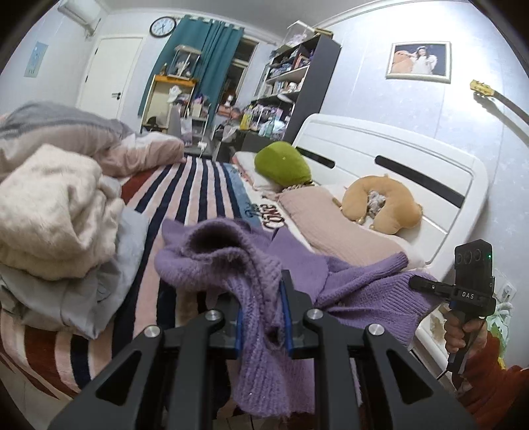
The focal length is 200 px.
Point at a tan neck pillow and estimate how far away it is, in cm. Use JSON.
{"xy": [383, 201], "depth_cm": 78.1}
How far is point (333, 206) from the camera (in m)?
0.89
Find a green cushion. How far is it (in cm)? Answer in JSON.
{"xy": [284, 165], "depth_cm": 105.8}
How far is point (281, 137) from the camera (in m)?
1.74
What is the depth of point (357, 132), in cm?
107.3
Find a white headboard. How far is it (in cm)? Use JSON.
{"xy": [396, 162], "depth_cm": 81.3}
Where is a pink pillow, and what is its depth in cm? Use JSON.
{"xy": [334, 228], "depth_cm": 71.9}
